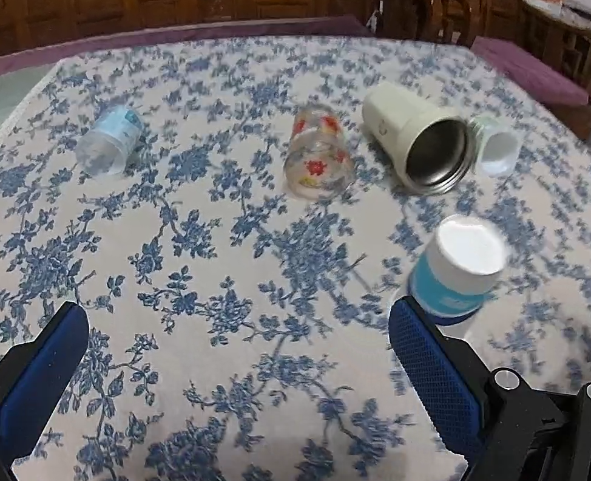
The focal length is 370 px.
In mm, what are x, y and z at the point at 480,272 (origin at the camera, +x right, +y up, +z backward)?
(110, -22, -203)

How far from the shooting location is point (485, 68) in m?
0.704

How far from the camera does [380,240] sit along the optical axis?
0.333 m

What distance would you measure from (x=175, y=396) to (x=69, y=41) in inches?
56.57

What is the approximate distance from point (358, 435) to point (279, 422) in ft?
0.169

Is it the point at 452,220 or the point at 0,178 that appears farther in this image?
the point at 0,178

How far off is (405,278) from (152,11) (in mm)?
1344

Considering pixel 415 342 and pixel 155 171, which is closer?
pixel 415 342

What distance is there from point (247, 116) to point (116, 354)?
0.344m

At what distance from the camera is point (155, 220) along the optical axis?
1.081 feet

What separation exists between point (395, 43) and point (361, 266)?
665 millimetres

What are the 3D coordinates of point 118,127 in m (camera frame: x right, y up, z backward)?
(-0.187, 0.118, -0.349)

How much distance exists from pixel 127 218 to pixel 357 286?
0.713 ft

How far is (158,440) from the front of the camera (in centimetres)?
20.0

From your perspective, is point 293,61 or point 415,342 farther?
point 293,61

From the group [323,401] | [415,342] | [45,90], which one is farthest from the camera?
[45,90]

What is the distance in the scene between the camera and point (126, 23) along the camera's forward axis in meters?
1.122

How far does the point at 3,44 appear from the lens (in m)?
1.027

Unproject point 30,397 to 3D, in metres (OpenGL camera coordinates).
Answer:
(-0.060, -0.039, -0.066)

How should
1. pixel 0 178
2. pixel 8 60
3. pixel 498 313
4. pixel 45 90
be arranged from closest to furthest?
pixel 498 313 → pixel 0 178 → pixel 45 90 → pixel 8 60

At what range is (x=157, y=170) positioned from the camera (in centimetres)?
38.2

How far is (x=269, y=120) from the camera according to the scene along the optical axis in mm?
465

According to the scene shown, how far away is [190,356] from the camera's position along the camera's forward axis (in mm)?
244
